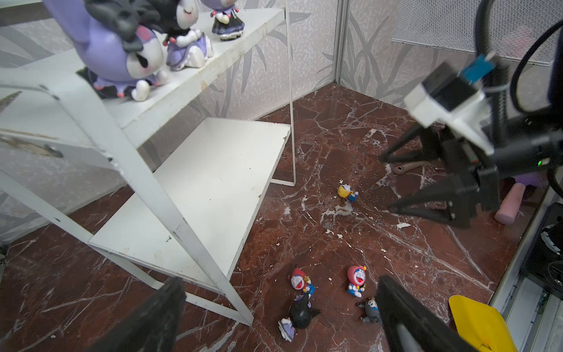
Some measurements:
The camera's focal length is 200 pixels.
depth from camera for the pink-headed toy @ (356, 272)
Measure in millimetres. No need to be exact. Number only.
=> 330
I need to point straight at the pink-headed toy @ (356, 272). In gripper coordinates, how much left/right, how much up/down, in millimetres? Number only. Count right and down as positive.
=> (130, 195)
